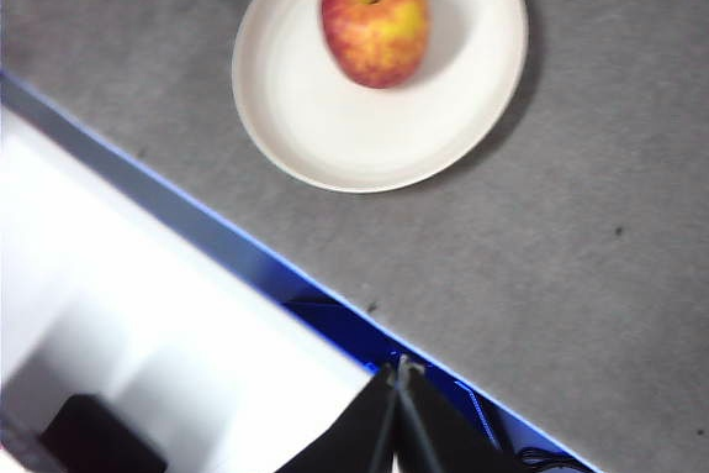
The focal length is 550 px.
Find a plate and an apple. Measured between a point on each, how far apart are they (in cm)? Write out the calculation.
Plate: at (321, 124), depth ≈ 39.4 cm
Apple: at (376, 27), depth ≈ 32.9 cm
Offset across the image ≈ 5.8 cm
Depth offset = 39.4 − 32.9 = 6.5 cm
Straight-line distance = √(offset across the image² + depth offset²) = √(5.8² + 6.5²) = 8.7 cm
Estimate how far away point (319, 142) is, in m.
0.390
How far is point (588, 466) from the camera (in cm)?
32.7
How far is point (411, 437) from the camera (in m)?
0.103
